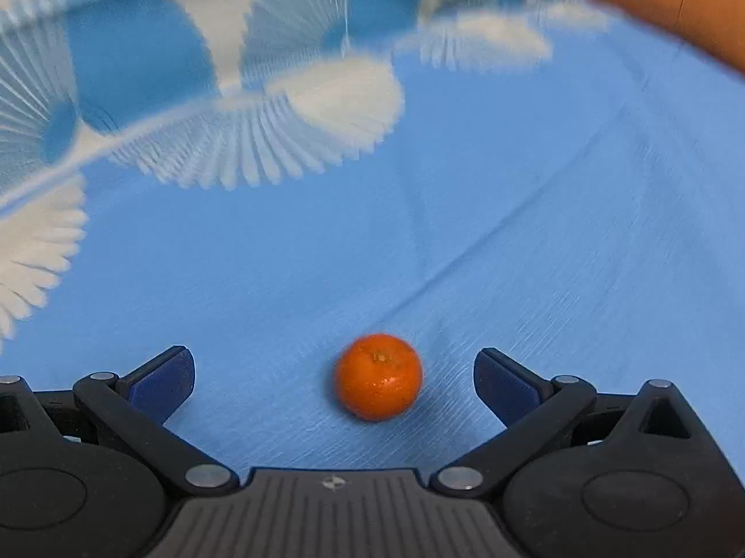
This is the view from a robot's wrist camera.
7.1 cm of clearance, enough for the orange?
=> yes
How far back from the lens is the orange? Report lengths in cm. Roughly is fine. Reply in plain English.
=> Looking through the camera, the orange is about 16 cm away.
